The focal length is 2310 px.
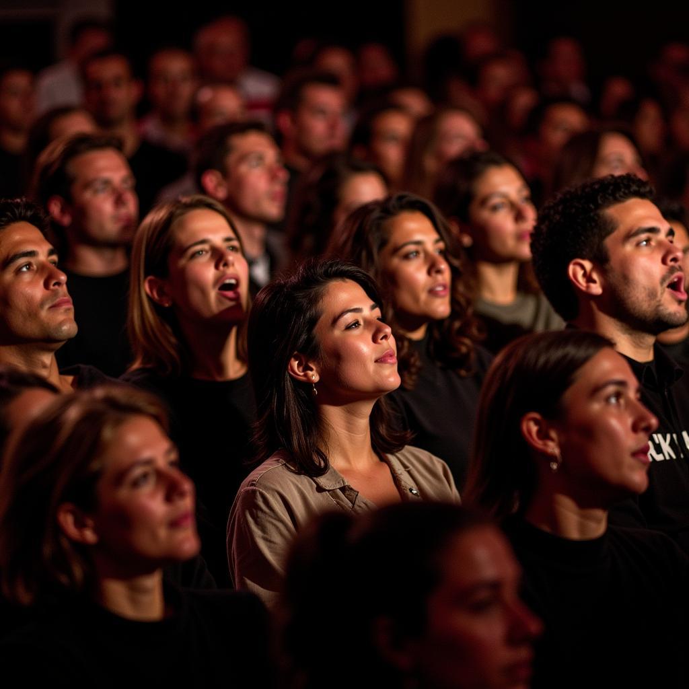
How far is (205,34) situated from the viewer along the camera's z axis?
1498 centimetres

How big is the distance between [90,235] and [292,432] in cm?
288

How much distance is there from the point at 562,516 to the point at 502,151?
25.4ft

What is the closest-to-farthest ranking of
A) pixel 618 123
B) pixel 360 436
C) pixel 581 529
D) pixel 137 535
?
pixel 137 535, pixel 581 529, pixel 360 436, pixel 618 123

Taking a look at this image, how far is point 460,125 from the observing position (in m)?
11.1

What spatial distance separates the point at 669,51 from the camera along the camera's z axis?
15.8 metres

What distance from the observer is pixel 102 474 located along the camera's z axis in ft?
12.6

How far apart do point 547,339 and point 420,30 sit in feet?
44.8

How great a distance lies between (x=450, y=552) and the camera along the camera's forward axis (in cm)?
349

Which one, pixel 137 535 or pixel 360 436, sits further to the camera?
pixel 360 436

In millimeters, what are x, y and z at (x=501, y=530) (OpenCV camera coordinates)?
(316, 374, 4641)

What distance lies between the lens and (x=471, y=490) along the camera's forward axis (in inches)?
189

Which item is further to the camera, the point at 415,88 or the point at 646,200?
the point at 415,88

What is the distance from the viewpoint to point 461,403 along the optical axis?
6895 mm

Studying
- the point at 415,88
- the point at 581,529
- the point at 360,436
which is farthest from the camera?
the point at 415,88

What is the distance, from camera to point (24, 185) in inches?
384

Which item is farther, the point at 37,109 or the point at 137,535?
the point at 37,109

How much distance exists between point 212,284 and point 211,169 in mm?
2969

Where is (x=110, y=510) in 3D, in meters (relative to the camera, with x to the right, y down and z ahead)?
(-0.39, 0.27, 3.82)

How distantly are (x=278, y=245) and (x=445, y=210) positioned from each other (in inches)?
88.6

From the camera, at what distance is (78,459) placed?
3.81 m

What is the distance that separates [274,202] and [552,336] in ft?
16.8

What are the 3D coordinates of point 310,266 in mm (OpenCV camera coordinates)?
(-87, -199, 5910)
